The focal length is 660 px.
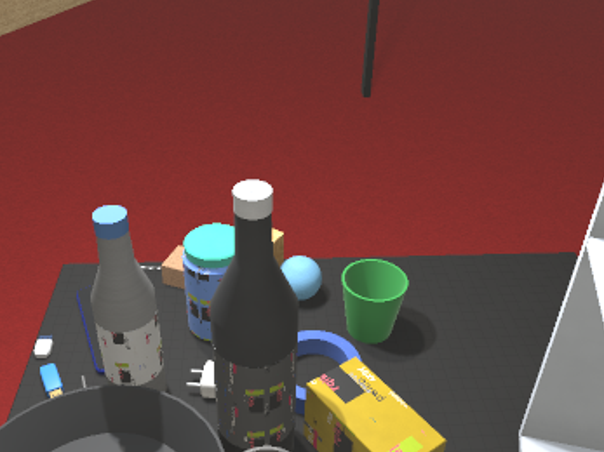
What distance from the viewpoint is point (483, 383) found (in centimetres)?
73.9

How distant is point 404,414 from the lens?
60.2 centimetres

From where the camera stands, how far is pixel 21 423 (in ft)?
2.073

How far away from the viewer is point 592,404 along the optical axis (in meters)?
0.625

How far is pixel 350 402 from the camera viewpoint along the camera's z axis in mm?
613

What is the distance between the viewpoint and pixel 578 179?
8.695ft

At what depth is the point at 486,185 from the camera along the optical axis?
259.4cm

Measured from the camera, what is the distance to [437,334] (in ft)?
2.629

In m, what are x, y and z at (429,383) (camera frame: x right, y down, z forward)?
(0.144, 0.178, 0.737)

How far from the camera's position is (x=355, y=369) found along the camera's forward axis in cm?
64.7
